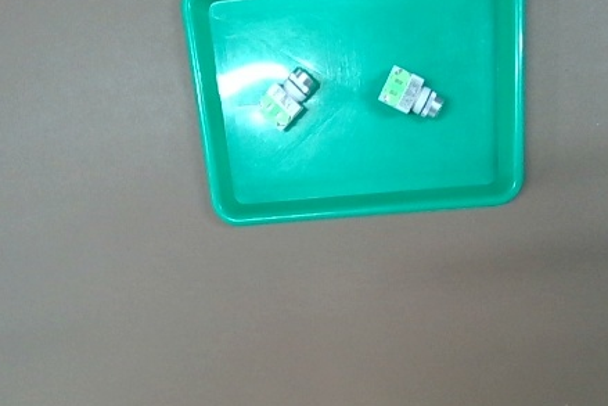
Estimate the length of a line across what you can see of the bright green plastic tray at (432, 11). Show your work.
Actual size ≈ 33.4 cm
Edges: (197, 96), (520, 71)
Size in the image = √((520 - 197)² + (96 - 71)²) = 324 px
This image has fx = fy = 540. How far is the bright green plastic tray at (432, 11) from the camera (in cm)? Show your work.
Distance = focal length · actual size / size in the image = 540 · 33.4 / 324 = 55.7 cm
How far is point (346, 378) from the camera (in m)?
0.674
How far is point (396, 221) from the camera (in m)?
0.611
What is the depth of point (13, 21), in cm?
57.0
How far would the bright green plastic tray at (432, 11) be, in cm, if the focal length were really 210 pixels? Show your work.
Distance = focal length · actual size / size in the image = 210 · 33.4 / 324 = 21.6 cm
